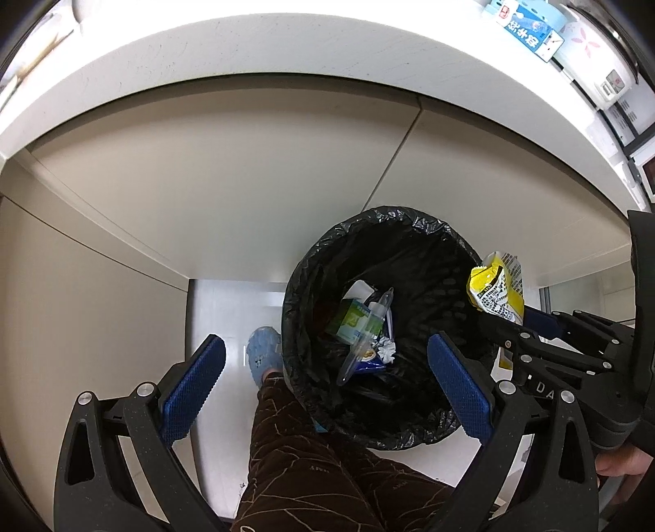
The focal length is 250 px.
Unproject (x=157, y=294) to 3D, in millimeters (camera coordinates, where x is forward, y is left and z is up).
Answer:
(536, 424, -63)

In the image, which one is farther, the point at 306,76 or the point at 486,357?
the point at 486,357

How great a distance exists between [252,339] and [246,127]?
2.445 ft

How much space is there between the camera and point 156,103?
0.385ft

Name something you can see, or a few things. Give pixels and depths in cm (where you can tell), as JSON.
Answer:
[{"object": "green-white carton", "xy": [351, 319], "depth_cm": 45.2}, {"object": "clear plastic tube", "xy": [364, 335]}]

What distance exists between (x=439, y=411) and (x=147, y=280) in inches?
24.53

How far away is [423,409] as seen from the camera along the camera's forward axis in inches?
10.50

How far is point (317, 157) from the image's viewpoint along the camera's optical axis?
0.664 feet

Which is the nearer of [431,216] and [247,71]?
[247,71]

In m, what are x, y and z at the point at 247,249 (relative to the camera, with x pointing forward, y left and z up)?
(0.447, 0.142, 0.036)

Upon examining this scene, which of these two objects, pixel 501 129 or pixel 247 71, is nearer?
pixel 247 71

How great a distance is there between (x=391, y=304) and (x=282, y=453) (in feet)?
1.152

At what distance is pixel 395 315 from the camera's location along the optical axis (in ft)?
1.603

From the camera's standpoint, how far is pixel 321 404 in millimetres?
233

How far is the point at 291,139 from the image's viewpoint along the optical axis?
17.8cm

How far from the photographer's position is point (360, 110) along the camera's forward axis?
148mm

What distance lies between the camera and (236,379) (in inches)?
30.85

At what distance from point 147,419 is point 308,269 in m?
0.211
